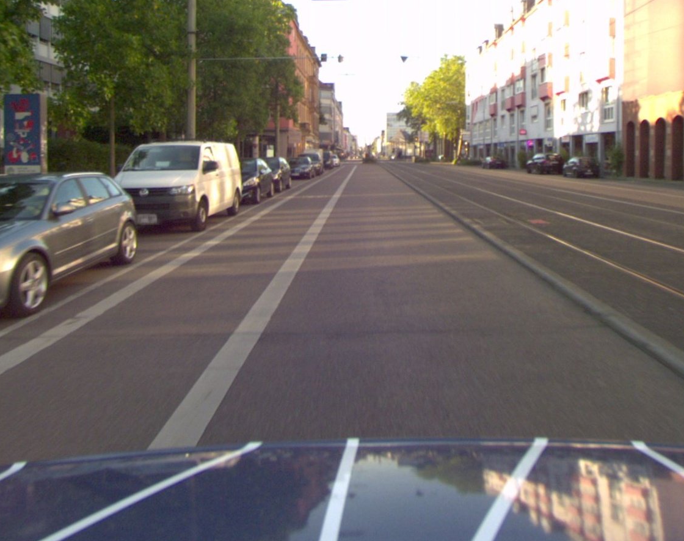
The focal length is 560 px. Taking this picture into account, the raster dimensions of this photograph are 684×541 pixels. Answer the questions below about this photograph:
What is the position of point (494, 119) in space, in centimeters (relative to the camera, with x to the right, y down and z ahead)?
(1994, -1959, 6979)

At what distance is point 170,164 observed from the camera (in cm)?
1288

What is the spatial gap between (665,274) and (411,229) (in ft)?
21.3

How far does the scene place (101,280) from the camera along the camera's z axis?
26.4 ft

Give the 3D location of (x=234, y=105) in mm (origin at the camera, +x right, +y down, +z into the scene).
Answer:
(-6350, -9651, 31450)

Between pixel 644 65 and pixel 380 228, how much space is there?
29.5m

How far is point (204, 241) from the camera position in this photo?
37.0 ft

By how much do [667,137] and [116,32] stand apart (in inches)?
1118

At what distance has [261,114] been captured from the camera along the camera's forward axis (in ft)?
127

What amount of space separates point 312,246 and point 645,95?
109ft

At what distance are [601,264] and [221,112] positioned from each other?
29.5 m

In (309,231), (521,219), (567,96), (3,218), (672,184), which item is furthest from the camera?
(567,96)

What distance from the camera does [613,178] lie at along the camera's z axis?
4350 cm

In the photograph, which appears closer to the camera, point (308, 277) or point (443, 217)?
point (308, 277)

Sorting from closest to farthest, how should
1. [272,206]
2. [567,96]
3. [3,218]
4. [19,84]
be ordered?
[3,218]
[19,84]
[272,206]
[567,96]

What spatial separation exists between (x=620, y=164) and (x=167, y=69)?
29123mm

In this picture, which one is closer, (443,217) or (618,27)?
(443,217)

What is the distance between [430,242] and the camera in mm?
12418

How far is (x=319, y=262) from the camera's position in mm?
8700

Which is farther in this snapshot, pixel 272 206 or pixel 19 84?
pixel 272 206

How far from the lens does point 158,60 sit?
79.5 ft

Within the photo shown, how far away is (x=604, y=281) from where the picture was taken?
8.48 metres

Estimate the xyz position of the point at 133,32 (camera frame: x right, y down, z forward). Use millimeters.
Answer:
(-7568, -8533, 18977)
